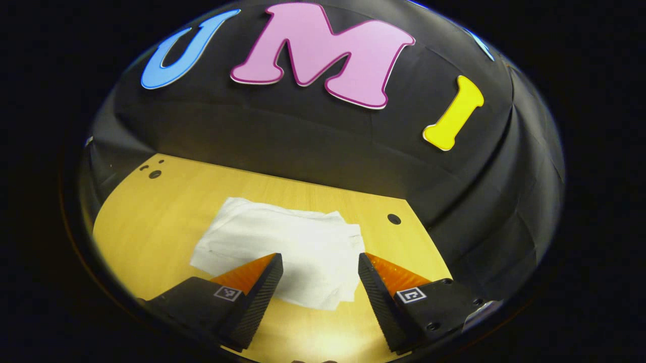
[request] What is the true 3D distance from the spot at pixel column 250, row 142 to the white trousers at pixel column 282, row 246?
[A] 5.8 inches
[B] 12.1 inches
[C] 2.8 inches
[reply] B
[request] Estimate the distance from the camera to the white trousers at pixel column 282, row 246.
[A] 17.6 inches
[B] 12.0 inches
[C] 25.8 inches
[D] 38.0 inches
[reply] B
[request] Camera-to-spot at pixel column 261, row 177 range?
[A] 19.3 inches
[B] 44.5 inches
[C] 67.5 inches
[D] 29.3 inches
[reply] A
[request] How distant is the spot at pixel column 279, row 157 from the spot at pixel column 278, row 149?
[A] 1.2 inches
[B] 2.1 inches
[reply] A
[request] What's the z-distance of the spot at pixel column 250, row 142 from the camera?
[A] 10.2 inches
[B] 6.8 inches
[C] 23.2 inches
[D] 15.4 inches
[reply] D
